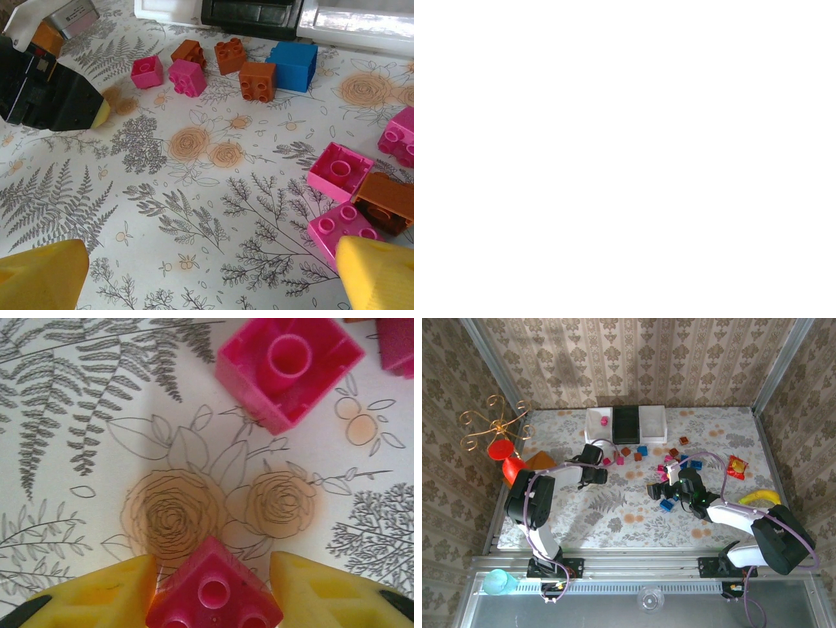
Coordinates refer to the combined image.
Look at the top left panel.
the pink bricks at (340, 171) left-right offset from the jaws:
9.4 cm right
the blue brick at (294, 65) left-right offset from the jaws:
7.8 cm right
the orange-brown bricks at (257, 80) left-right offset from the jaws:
4.5 cm right
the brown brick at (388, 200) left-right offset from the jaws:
10.6 cm right
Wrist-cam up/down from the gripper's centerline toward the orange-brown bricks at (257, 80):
up
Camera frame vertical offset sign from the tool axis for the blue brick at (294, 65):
up
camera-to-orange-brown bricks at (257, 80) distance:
23.5 cm
